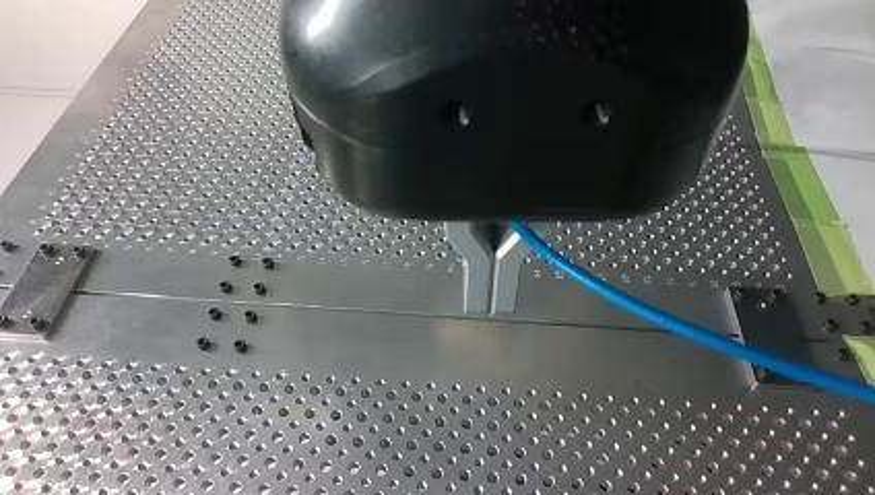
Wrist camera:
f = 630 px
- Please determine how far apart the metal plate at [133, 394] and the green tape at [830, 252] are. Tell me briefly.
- Roughly 629mm.
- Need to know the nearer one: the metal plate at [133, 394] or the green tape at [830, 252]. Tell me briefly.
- The metal plate is nearer.
